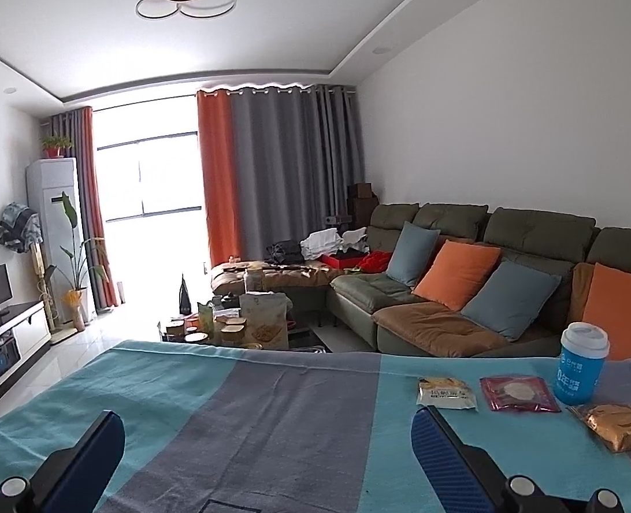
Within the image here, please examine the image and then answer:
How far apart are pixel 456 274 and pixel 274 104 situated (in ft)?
8.47

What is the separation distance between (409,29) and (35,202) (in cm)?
339.2

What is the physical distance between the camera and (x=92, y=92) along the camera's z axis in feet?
8.76

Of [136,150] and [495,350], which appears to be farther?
[136,150]

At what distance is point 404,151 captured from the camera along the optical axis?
2.84 m

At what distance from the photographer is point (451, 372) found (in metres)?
0.34

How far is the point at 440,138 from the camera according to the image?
7.706 feet

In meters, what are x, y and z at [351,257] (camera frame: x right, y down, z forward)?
(0.268, 0.008, 2.649)

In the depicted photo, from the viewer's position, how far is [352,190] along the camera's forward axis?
11.404 feet

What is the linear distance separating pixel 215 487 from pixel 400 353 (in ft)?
4.44

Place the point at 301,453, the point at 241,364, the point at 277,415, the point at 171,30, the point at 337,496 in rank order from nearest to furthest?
the point at 337,496, the point at 301,453, the point at 277,415, the point at 241,364, the point at 171,30

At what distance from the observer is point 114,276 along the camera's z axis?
10.567 feet

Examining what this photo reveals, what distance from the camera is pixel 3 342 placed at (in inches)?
58.70

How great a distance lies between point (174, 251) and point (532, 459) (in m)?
3.74

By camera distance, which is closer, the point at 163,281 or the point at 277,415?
the point at 277,415

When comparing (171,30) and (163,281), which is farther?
(163,281)

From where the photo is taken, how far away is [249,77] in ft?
10.07

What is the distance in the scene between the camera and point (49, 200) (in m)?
2.48

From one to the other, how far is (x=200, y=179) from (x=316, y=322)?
6.285 ft

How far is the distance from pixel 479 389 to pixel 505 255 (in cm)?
143.5

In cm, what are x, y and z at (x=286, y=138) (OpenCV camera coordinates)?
(-26.3, -119.4, 344.4)

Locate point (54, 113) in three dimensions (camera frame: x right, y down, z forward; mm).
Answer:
(-2548, -1616, 2710)

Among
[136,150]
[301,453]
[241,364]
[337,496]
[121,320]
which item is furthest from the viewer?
[136,150]
